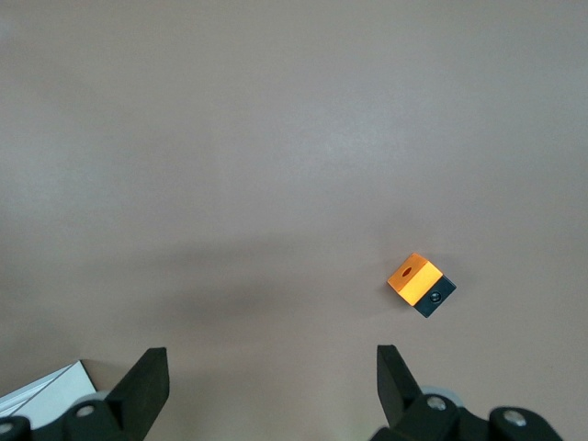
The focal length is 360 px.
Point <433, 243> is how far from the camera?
Its depth is about 63.1 cm.
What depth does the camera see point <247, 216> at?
62.6 cm or so.
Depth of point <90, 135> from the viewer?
Looks like 61.0 cm.
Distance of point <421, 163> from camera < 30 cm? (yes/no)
no
